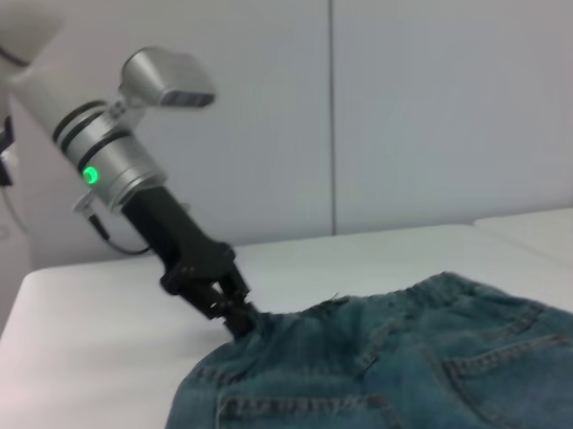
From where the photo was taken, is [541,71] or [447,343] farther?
[541,71]

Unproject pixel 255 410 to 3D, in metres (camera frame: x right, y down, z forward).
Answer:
(-0.021, 0.134, 0.437)

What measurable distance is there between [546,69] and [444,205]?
23.0 centimetres

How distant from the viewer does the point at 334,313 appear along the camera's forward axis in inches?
21.56

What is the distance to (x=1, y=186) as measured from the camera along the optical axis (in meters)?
1.382

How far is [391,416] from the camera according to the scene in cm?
41.9

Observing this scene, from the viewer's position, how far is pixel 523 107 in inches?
34.33

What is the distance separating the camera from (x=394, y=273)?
69.4 centimetres

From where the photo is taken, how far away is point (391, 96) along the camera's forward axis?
2.688ft

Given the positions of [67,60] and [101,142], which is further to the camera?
[67,60]

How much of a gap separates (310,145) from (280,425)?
1.494 feet

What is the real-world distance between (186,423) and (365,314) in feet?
0.591

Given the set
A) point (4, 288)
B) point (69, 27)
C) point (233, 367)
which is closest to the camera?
point (233, 367)

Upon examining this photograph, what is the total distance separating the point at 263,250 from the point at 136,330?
24.2cm

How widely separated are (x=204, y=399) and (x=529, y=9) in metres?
0.666

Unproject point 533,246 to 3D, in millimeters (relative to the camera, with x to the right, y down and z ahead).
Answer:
(302, 39, 771)

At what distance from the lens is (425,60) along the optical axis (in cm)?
81.5

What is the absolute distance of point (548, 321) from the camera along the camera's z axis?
1.732ft

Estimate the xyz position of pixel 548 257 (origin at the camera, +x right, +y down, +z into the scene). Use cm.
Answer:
(29.9, 5.0, 72.4)

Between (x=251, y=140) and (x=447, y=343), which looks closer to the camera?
(x=447, y=343)

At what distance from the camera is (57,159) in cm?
75.2

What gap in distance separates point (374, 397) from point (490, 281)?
266mm

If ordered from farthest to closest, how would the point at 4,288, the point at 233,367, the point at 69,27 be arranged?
1. the point at 4,288
2. the point at 69,27
3. the point at 233,367
